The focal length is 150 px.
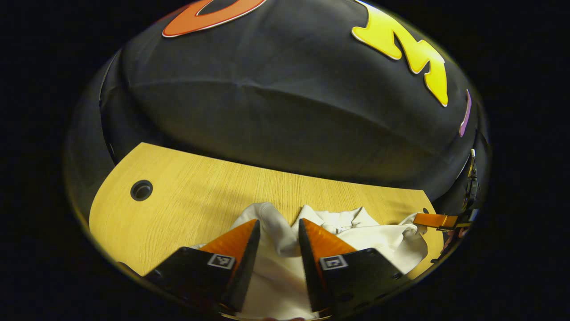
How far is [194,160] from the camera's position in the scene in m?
0.284

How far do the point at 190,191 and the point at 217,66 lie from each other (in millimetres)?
277

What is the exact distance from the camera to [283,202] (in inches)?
10.43

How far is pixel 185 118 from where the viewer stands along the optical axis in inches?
10.16

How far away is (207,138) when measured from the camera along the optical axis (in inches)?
11.72

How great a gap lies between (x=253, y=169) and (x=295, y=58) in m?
0.267

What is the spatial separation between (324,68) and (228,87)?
178mm

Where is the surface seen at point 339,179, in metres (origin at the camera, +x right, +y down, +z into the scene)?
(0.153, 0.053, 0.366)

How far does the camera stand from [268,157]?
333mm

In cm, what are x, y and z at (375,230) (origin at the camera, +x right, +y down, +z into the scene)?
(18.2, 15.3, 21.0)

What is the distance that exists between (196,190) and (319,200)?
9.92 inches

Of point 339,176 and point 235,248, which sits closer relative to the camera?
point 235,248

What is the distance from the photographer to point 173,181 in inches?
9.18

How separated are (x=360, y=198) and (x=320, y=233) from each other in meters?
0.257

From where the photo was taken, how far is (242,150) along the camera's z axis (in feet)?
1.048

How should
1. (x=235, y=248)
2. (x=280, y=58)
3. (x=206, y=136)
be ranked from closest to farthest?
(x=235, y=248), (x=280, y=58), (x=206, y=136)

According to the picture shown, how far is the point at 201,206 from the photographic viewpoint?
22.1 centimetres

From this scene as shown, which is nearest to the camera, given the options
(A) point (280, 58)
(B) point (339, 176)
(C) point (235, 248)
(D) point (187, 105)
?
(C) point (235, 248)

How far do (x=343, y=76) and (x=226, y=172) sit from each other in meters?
0.317

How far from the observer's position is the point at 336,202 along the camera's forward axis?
28.7 cm

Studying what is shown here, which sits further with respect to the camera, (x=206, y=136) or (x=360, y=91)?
(x=206, y=136)

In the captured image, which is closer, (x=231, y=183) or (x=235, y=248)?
(x=235, y=248)

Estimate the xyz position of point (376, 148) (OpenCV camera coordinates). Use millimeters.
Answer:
(214, -38, 281)
